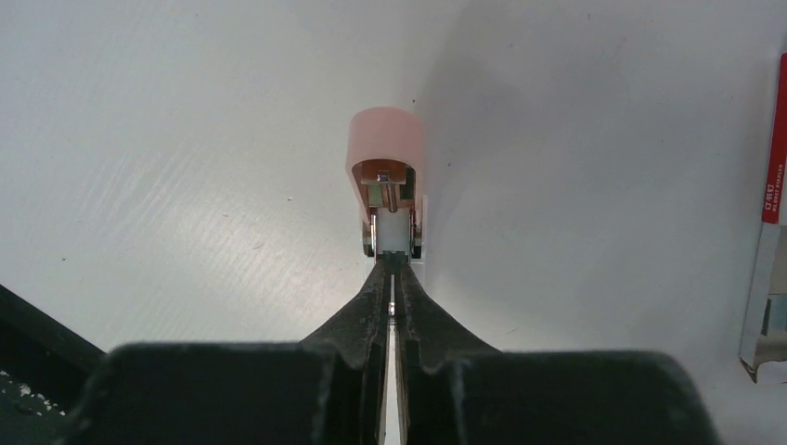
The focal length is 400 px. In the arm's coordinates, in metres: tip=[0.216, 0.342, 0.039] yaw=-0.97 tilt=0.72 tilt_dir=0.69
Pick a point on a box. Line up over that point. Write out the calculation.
Box: at (763, 342)
Spot straight below the gripper: (398, 248)
Offset right in the image ≈ 0.160 m
Offset up in the image ≈ -0.038 m
Image right, in the arm's axes = (cos(yaw), sin(yaw)) = (cos(-0.97), sin(-0.97)) = (0.565, -0.825)
Image up, in the arm's axes = (-sin(yaw), cos(yaw)) = (0.825, 0.565)
Move = offset right * image right + offset up * image up = 0.160 * (0.565, -0.825) + (-0.038) * (0.825, 0.565) = (0.059, -0.153) m
Goal = tip + move = (0.216, 0.342) + (0.059, -0.153) = (0.275, 0.189) m
Length of the move = sqrt(0.059^2 + (-0.153)^2) = 0.164 m
Lined up already (within 0.02 m)? 0.164 >= 0.02, so no
